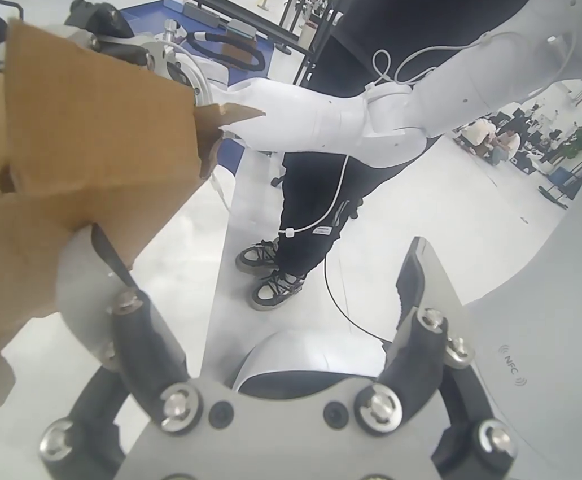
What's the straight distance from the spot at (418,362) over to the spot at (337,225)?
[a] 56.8 inches
[b] 31.0 inches
[c] 16.9 inches
[d] 9.2 inches
-> [b]
What's the straight distance from the spot at (222,230) over to the spot at (11,344)?
[a] 5.8 inches
[b] 3.9 inches
[c] 12.5 inches
[d] 8.5 inches
-> [c]
What's the straight distance from the spot at (68,267) over to the spot at (322,363)?
[a] 14.3 inches
[b] 146.2 inches
[c] 31.0 inches
[d] 67.3 inches
-> [c]
Let me know the depth of the spot at (337,225).
[a] 59.9 inches
[b] 18.7 inches
[c] 10.4 inches
[d] 33.4 inches
-> [d]
What's the distance to the spot at (222,230) from the camera position?
[a] 4.5 inches
[b] 9.3 inches
[c] 19.5 inches
-> [c]
